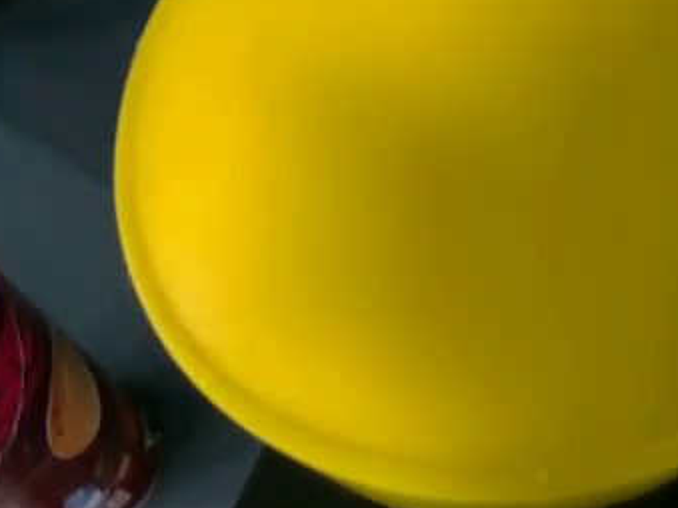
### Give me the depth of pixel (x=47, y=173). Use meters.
Roughly 0.371 m

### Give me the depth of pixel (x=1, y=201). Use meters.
Roughly 0.364 m

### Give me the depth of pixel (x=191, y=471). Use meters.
Roughly 0.276 m

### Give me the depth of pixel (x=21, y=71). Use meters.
Roughly 0.412 m

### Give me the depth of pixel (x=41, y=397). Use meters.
Roughly 0.196 m

